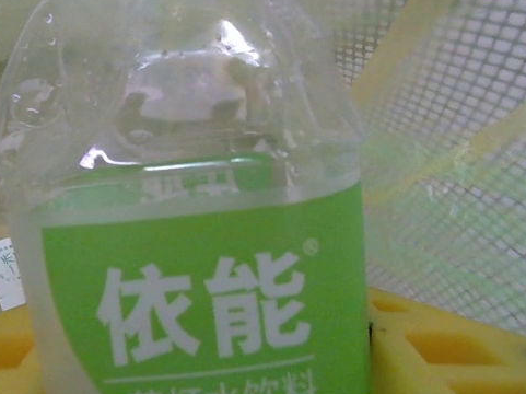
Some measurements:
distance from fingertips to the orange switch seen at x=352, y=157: Orange switch not found.
the green-labelled bottle seen at x=200, y=211 from fingertips, gripper axes: Left: 3 mm, up: 41 mm and back: 23 mm.
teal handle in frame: No.
